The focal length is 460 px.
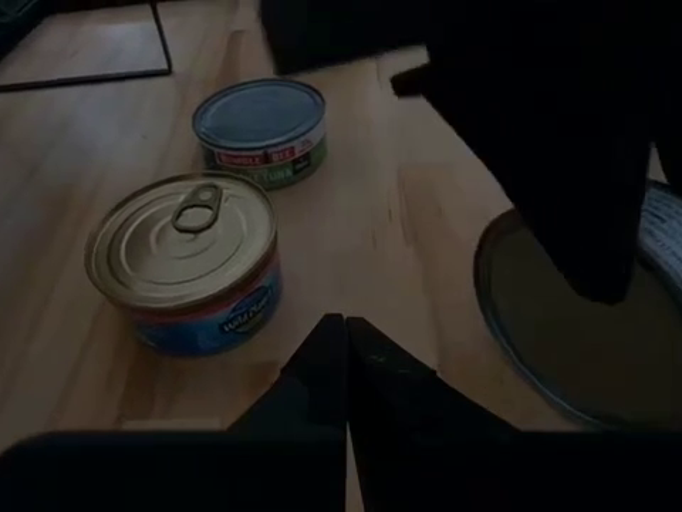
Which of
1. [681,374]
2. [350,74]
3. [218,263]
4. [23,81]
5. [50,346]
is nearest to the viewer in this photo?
[681,374]

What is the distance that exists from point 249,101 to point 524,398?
0.236 metres

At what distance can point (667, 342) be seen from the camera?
0.435ft

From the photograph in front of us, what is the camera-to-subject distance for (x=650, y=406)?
144 millimetres

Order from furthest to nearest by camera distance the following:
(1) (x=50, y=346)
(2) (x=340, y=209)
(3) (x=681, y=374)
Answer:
(2) (x=340, y=209) → (1) (x=50, y=346) → (3) (x=681, y=374)

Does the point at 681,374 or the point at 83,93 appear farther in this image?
the point at 83,93

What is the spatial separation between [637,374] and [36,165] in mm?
376

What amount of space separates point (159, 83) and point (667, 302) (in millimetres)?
406

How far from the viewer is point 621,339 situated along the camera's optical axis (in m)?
0.142

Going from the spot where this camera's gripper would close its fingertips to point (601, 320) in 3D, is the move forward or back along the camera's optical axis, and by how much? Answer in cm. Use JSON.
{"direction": "forward", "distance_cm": 3.4}

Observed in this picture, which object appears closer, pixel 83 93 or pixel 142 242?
pixel 142 242

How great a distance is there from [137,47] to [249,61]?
13.7 centimetres

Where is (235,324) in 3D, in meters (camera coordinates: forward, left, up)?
(0.200, 0.047, -0.030)

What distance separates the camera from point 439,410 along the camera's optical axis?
65 millimetres

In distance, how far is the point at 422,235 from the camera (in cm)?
25.4

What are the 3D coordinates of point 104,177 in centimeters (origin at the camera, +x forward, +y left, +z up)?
(30.9, 16.4, 5.5)

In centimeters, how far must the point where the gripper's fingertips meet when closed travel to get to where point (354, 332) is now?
1.5

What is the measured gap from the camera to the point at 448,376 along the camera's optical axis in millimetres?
197

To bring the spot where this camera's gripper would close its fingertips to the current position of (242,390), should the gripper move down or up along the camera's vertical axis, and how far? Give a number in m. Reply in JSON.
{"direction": "down", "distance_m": 0.038}

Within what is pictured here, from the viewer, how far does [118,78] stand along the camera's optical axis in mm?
413

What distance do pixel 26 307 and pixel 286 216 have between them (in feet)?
0.488

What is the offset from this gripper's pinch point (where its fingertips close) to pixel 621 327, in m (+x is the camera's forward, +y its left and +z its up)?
(0.031, -0.080, -0.001)

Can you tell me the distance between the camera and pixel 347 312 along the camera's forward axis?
22.2 centimetres

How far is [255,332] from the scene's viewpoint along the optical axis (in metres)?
0.213

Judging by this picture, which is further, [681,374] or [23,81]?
[23,81]

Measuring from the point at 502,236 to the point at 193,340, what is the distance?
13.1cm

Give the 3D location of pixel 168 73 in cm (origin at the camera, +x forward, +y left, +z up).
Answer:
(41.2, 15.9, 16.7)
